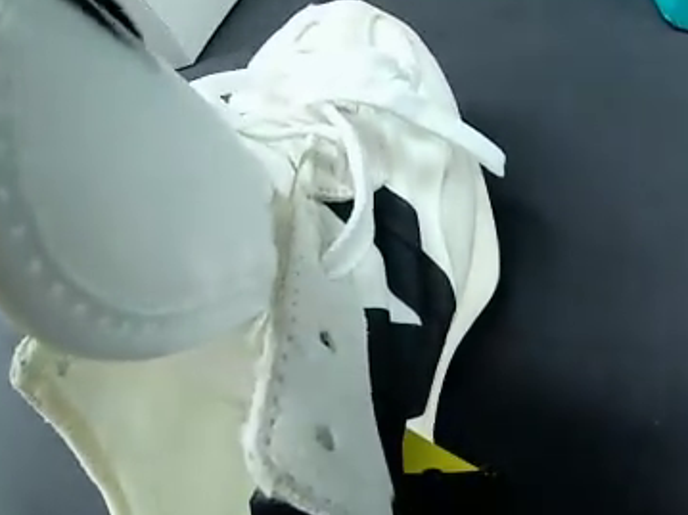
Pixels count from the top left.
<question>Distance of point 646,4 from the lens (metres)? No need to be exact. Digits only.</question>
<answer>0.20</answer>
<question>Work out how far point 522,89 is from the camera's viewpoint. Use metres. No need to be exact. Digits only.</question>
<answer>0.20</answer>
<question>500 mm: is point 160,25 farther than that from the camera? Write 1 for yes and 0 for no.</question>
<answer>0</answer>
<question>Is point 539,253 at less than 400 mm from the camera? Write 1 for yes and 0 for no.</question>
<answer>1</answer>
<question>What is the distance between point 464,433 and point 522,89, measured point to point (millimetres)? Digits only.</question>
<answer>188</answer>
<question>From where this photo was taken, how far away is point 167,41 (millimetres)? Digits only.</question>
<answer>313</answer>
